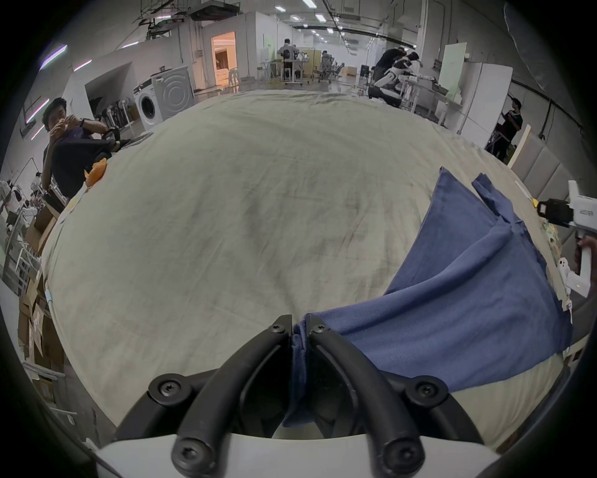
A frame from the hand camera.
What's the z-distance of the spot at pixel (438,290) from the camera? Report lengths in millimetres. 123 mm
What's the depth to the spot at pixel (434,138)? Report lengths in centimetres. 39.9 cm
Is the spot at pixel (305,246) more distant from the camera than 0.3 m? no
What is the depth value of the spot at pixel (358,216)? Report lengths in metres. 0.182 m
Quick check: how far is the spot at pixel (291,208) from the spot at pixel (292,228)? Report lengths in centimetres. 2.6 cm
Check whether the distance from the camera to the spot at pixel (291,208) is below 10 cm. no
